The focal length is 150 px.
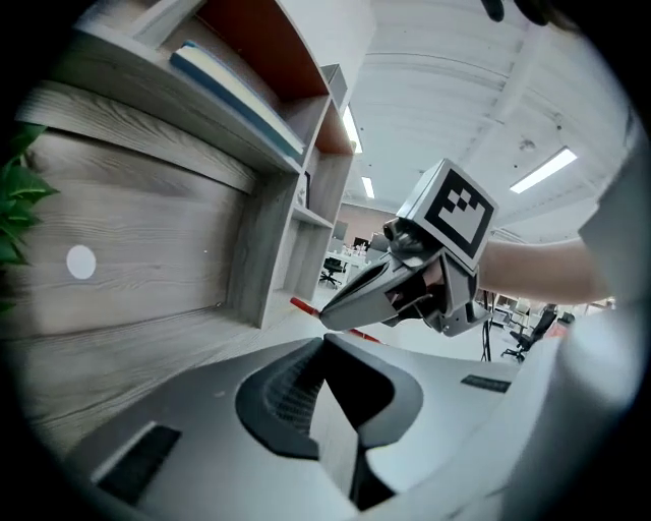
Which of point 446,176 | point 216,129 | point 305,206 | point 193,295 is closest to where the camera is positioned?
point 446,176

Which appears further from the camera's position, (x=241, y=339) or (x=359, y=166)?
(x=359, y=166)

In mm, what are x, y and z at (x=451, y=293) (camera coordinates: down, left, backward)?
(27, -95, -94)

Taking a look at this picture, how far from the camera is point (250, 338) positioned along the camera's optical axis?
0.263m

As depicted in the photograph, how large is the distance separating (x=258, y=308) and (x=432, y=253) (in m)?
0.316

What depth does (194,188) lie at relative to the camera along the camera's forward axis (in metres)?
0.214

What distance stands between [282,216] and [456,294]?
10.99 inches

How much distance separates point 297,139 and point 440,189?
20.9 centimetres

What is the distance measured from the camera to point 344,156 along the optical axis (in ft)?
1.600

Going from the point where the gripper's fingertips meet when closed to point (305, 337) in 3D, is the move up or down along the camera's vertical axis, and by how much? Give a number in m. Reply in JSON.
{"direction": "down", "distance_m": 0.129}

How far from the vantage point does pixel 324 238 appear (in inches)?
20.43

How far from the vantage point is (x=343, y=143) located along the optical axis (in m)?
0.429

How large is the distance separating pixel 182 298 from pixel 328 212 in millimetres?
470

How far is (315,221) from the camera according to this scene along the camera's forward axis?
0.435 meters

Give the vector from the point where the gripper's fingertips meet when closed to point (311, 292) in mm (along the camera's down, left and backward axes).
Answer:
(73, 51, -425)

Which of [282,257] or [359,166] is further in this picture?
[359,166]

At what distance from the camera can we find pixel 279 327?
1.091 feet

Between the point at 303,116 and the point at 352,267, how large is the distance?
253.0 centimetres

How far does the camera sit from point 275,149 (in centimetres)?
19.6

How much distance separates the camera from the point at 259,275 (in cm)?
29.9

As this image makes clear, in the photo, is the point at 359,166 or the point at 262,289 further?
the point at 359,166

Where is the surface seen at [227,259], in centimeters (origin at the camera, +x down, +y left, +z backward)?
(0.7, 22.5, -32.5)

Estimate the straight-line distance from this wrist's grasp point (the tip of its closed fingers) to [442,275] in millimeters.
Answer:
92

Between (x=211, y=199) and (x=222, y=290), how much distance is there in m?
0.210

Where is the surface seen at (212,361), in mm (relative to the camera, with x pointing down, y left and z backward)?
(160, 170, -176)

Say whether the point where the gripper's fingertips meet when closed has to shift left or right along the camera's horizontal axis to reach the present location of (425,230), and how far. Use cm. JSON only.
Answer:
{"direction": "right", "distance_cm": 6.2}

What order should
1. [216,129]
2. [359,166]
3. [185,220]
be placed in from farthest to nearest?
[359,166] > [185,220] > [216,129]
